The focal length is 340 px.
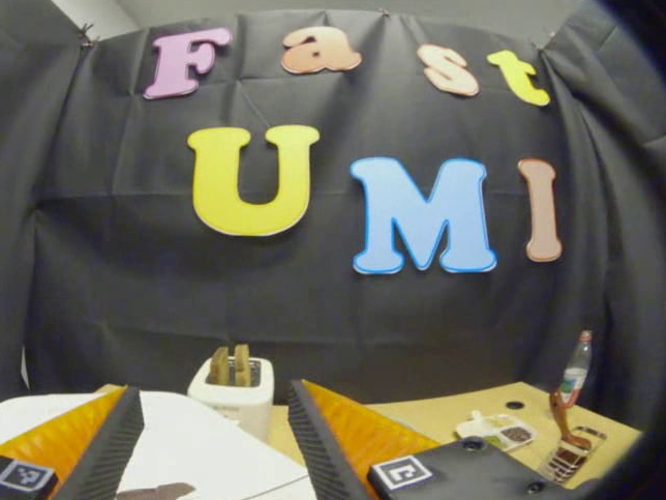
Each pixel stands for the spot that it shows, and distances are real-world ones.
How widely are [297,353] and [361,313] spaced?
19.3cm

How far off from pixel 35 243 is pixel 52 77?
2.226 ft

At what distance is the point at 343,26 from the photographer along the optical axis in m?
0.922

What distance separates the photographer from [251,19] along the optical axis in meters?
0.906

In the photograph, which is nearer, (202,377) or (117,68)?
(202,377)

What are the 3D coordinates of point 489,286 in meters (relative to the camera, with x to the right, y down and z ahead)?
(0.444, 0.106, 0.838)

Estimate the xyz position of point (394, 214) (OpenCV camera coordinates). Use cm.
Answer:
(16.1, -9.8, 83.4)

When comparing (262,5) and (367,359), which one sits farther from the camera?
(262,5)

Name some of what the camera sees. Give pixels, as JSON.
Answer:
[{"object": "spoon", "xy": [561, 417]}, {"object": "white rice cooker", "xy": [189, 491]}]

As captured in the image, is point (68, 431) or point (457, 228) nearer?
point (68, 431)

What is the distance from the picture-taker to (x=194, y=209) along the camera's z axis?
789 mm

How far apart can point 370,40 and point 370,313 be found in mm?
963

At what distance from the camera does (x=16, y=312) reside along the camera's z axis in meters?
0.583

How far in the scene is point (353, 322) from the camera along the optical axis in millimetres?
807

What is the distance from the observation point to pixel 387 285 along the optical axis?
0.822m

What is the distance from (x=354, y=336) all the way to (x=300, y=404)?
0.700m

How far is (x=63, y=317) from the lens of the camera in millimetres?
691

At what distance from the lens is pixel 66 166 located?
0.717 metres
